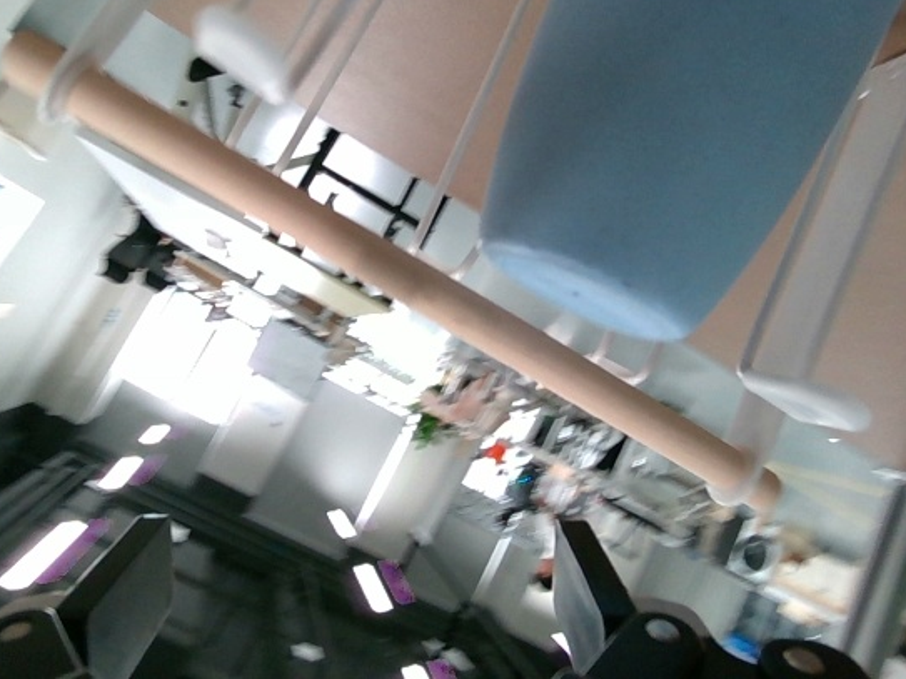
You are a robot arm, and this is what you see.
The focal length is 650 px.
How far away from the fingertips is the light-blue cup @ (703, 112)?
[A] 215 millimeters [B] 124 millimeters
B
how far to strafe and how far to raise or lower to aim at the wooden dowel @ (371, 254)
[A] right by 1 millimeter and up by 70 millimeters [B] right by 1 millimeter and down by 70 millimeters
A
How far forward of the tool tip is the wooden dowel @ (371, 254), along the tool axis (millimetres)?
16 millimeters.
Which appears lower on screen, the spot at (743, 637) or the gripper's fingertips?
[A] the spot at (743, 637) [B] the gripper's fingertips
A
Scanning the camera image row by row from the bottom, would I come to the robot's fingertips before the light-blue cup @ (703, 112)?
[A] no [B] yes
B
